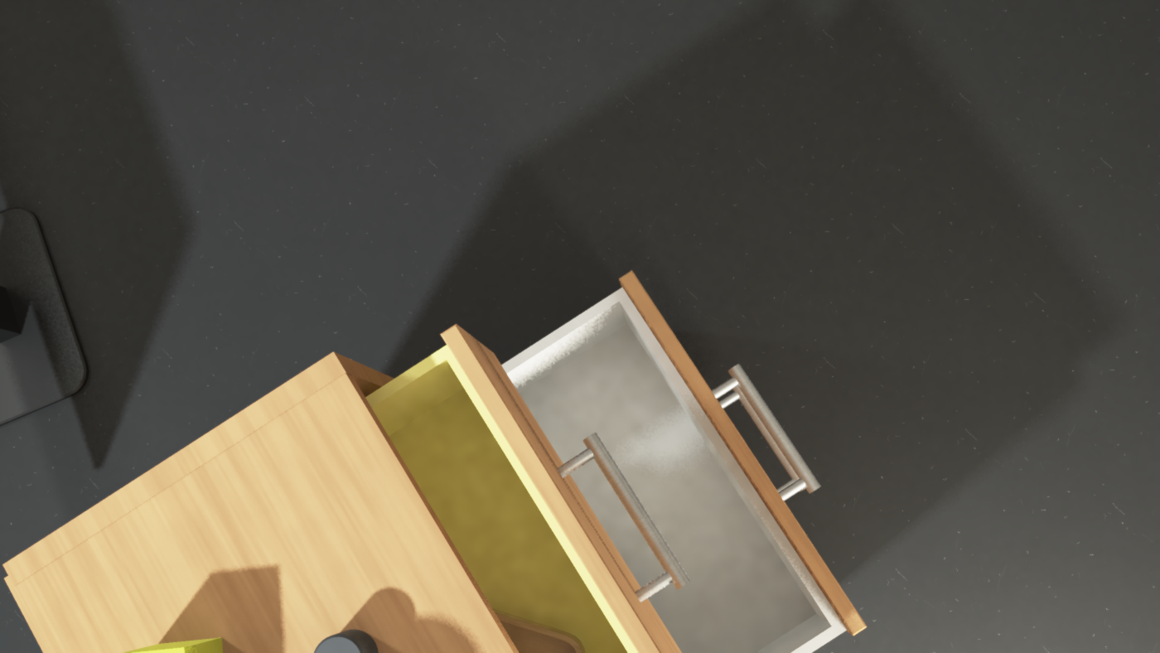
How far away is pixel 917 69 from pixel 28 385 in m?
0.994

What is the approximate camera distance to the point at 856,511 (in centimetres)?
125.0

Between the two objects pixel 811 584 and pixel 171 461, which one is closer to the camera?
pixel 171 461

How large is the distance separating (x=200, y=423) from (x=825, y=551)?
0.659 metres

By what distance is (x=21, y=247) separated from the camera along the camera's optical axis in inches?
53.60

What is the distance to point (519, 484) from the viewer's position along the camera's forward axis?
36.47 inches

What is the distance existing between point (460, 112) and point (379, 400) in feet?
1.953

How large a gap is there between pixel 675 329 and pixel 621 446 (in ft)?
0.763

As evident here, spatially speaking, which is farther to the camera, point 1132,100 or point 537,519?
point 1132,100

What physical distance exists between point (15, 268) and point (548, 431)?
2.146ft

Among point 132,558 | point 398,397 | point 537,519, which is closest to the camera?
point 132,558

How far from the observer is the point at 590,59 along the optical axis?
1344mm

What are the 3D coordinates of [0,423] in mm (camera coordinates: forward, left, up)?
(1336, 615, -103)

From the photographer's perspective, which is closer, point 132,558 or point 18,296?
point 132,558

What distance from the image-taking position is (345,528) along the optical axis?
765 mm

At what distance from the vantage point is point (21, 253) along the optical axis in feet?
4.463

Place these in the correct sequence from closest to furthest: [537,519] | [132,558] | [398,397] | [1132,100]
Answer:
[132,558]
[398,397]
[537,519]
[1132,100]

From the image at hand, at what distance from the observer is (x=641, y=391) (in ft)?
3.604

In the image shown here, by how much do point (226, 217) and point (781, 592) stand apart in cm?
71.1

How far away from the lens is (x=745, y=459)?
0.934 m

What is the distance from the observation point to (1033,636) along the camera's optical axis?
1.218 meters

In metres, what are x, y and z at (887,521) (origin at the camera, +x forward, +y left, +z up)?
(1.246, -0.305, -0.193)

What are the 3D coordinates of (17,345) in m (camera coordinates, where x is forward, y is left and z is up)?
(1.346, 0.601, -0.020)
